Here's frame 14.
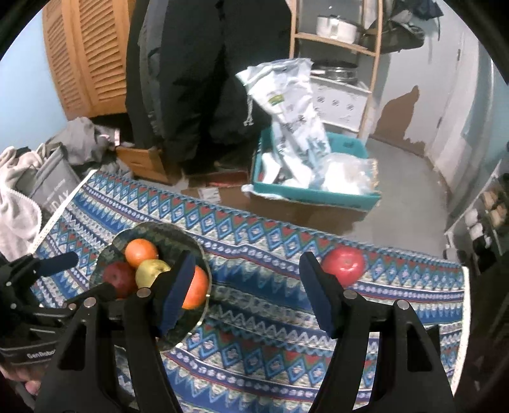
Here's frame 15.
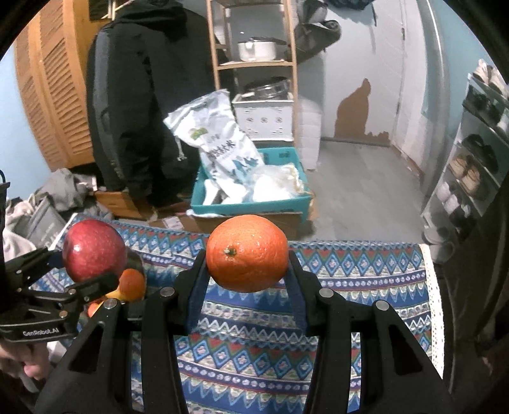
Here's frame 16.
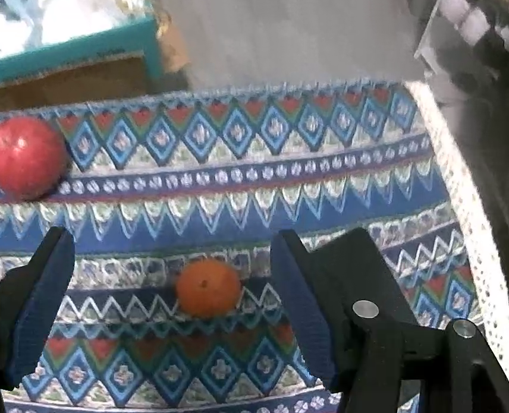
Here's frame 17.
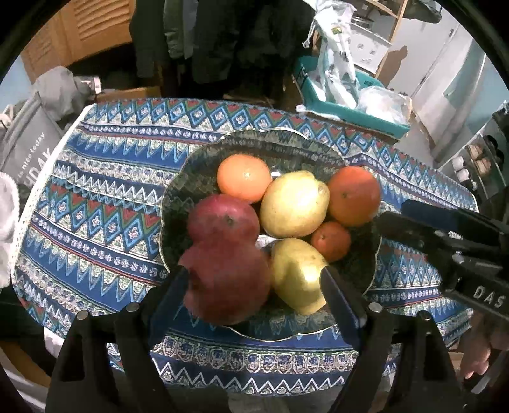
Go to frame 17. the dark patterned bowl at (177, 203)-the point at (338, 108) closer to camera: The dark patterned bowl at (177, 203).
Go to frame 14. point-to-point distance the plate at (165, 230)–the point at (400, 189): 127.7 cm.
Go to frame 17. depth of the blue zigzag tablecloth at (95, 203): 21.7 cm.
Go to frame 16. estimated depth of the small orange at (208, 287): 25.3 cm.
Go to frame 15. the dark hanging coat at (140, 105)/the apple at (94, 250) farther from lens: The dark hanging coat.
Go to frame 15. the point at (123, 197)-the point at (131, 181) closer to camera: The point at (131, 181).
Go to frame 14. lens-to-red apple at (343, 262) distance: 26.4 cm.
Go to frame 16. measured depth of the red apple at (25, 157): 24.5 cm.
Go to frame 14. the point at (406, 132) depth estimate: 113.6 cm.
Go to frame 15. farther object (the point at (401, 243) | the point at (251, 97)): The point at (251, 97).
